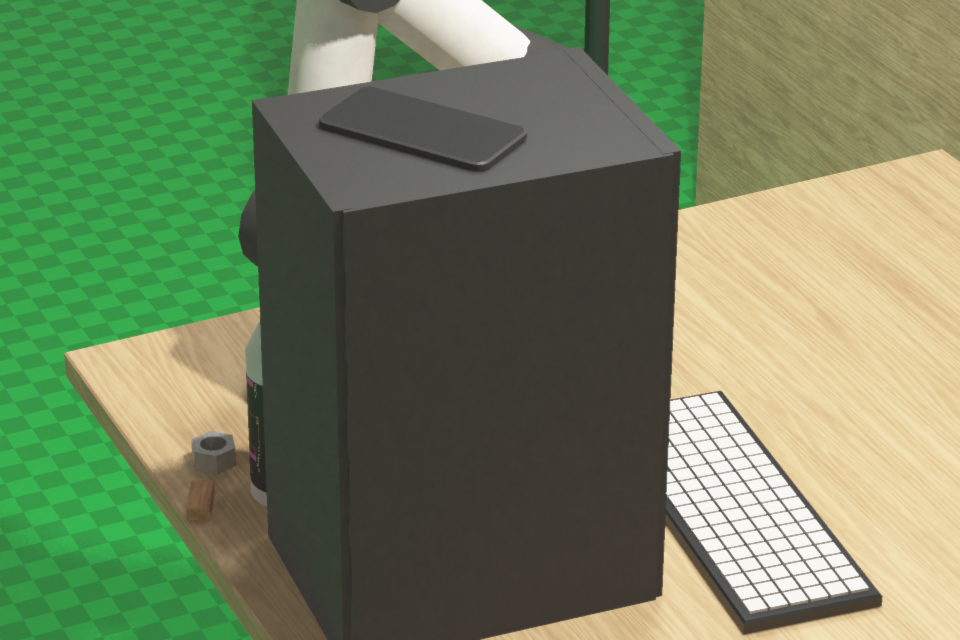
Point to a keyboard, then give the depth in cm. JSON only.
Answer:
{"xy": [753, 524], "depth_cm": 267.3}

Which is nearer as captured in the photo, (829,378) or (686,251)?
(829,378)

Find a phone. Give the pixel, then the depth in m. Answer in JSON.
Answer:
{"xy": [423, 128], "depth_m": 2.399}

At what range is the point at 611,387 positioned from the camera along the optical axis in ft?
8.094

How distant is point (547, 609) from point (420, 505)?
0.176 meters

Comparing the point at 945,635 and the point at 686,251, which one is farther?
the point at 686,251

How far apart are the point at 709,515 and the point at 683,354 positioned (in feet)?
1.021

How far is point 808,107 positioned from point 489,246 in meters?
1.850

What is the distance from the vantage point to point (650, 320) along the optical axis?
2.449 meters

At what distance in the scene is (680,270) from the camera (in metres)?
3.105

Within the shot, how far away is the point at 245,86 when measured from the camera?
4879mm

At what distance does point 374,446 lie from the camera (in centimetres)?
240.8

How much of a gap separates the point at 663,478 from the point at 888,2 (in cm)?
150.3

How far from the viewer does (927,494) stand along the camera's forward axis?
274.1cm

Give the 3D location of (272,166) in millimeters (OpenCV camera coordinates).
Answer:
(-169, -125, 2436)

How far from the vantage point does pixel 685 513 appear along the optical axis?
2.682 metres

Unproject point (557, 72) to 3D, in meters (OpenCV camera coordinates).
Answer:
(0.065, -0.208, 2.509)

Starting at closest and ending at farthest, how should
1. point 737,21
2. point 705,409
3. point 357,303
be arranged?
point 357,303
point 705,409
point 737,21

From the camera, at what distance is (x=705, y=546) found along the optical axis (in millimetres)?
2637
